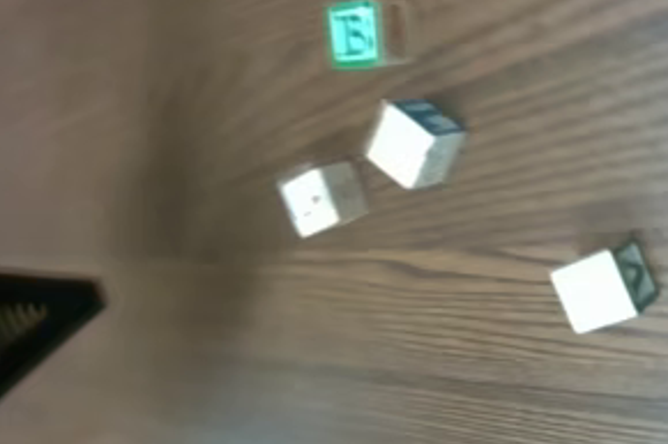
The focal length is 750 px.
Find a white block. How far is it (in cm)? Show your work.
Pixel: (420, 136)
Opposite edges: (375, 125), (452, 163)
Span in the image = √((452 - 375)² + (163 - 125)²) = 86 px
Real span ≈ 4.1 cm
Depth = focal length × real span / span in the image = 750 × 4.1 / 86 = 35.8 cm
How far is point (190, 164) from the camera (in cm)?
49.7
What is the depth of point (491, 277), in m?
0.382
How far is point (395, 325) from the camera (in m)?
0.431
